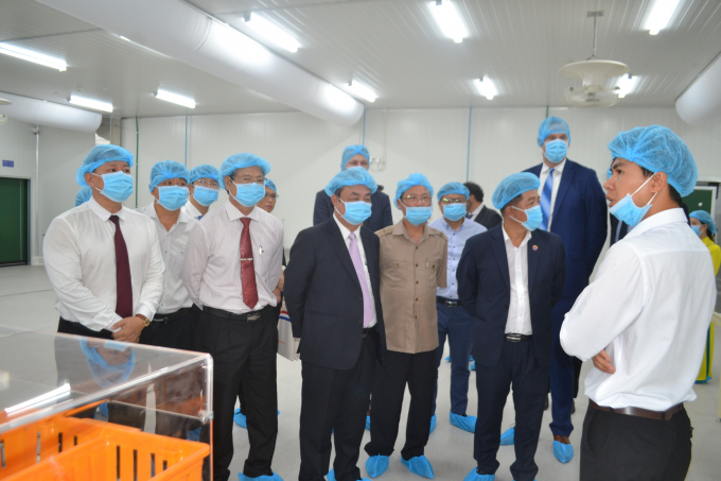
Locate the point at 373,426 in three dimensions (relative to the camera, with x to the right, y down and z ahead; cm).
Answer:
(8, 117, 312)

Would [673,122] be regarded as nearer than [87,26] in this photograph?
No

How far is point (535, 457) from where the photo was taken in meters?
3.38

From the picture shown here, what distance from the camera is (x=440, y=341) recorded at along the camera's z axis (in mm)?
3777

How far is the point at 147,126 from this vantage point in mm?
12719

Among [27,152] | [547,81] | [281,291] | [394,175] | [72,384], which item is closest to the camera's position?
[72,384]

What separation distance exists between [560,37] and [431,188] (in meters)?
4.11

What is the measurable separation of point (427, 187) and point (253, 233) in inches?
46.0

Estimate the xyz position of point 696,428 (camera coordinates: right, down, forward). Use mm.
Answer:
(2670, 1493, 3955)

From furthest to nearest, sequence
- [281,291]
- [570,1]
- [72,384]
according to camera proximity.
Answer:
1. [570,1]
2. [281,291]
3. [72,384]

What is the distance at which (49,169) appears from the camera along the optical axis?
1316 centimetres

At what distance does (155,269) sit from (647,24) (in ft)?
19.1

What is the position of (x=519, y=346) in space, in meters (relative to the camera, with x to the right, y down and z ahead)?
(0.87, 0.58, 2.72)

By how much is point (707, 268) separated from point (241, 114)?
1135cm

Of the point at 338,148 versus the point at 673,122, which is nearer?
the point at 673,122

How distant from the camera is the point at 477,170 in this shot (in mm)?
10039

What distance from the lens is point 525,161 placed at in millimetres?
9781

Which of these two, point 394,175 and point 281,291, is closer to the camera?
point 281,291

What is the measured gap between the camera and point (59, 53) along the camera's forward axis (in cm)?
754

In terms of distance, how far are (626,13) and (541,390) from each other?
454 centimetres

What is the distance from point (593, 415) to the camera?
5.40ft

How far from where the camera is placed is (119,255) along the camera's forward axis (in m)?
2.64

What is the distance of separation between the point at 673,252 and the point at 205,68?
5910 mm
